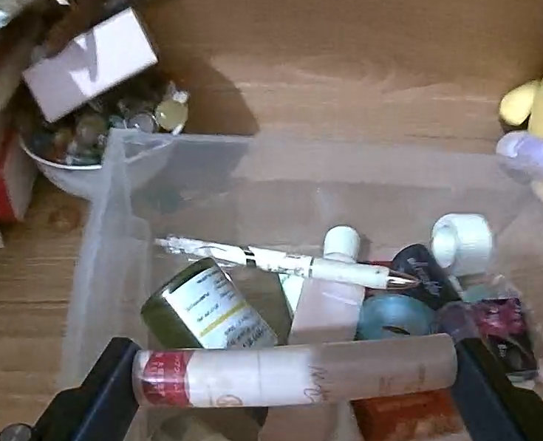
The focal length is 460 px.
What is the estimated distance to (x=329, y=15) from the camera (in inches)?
11.96

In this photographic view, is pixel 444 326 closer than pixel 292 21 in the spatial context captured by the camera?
Yes

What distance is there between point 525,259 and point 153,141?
242 mm

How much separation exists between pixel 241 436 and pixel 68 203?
0.19m

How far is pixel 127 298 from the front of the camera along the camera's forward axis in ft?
0.67

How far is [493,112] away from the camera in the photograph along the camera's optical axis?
386 mm

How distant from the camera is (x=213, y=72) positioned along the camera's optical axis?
1.048 ft

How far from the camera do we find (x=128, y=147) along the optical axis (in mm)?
215

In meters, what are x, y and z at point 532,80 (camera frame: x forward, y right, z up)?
(0.365, 0.245, 0.135)

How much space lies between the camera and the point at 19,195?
0.25 m

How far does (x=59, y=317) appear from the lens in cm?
22.3

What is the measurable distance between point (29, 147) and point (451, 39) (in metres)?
0.32

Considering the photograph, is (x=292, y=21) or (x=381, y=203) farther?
(x=292, y=21)

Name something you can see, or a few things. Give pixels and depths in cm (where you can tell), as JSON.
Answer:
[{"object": "white pen", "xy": [320, 268], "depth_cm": 22.7}, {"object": "frosted cosmetic tube", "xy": [298, 377], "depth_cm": 10.4}, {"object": "dark green jar", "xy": [210, 312], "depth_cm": 17.5}, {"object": "clear plastic bin", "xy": [91, 264]}, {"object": "wooden desk", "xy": [335, 80], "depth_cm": 34.2}]

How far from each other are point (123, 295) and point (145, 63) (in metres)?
0.12

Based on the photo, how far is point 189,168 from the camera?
230mm

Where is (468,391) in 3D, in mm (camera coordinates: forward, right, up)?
(96, 47, -41)

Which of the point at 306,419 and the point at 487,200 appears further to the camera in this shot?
the point at 487,200
